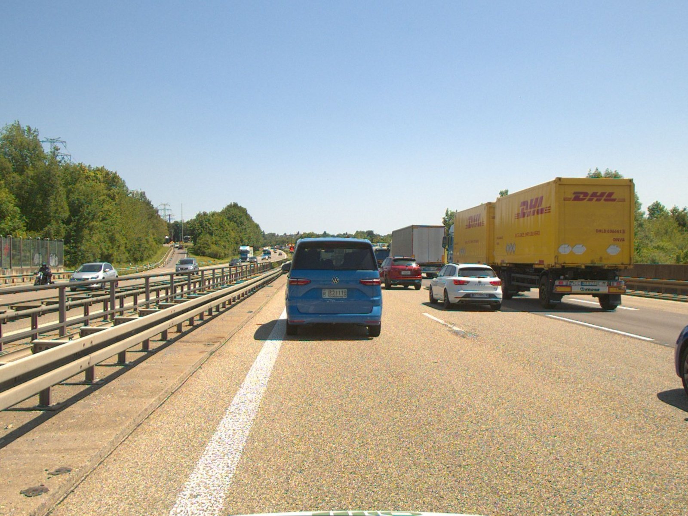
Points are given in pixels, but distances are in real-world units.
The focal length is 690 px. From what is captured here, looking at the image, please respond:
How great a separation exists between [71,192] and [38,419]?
7861 centimetres

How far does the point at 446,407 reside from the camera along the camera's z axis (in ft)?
23.5

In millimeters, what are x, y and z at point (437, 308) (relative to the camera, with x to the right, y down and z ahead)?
(2876, 1490, 21313)

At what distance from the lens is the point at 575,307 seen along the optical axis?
22.9 m

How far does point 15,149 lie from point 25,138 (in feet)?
5.62

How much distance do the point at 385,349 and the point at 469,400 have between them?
4158 mm

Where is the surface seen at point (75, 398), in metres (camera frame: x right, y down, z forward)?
(-2.70, 1.34, 6.93)

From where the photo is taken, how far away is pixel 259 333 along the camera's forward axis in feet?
45.1

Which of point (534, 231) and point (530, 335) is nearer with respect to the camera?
point (530, 335)

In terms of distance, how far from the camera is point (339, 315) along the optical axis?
12.7 m

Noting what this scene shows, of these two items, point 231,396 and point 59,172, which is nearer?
point 231,396

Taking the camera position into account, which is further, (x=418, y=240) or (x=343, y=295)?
(x=418, y=240)

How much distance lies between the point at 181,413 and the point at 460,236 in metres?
31.1

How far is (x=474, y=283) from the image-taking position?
2119cm

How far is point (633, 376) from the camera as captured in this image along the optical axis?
9336 mm

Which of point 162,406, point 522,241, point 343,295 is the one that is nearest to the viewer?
point 162,406

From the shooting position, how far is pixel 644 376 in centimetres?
927

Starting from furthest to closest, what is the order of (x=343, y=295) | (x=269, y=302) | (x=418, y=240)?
1. (x=418, y=240)
2. (x=269, y=302)
3. (x=343, y=295)

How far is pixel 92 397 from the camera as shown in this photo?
6988mm

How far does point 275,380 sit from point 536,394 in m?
3.10

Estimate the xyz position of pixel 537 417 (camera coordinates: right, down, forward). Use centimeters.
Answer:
(186, 147, 673)

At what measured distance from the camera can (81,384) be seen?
770cm

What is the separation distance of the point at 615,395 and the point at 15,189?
6579cm
